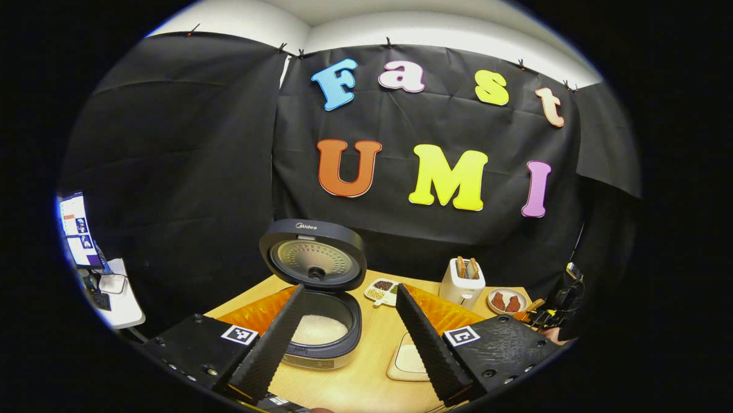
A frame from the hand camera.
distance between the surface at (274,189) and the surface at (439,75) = 1031 millimetres
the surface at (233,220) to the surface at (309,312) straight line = 644 millimetres
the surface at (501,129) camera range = 652 millimetres
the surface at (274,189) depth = 929 millimetres
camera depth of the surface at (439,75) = 655 millimetres
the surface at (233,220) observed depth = 785 millimetres
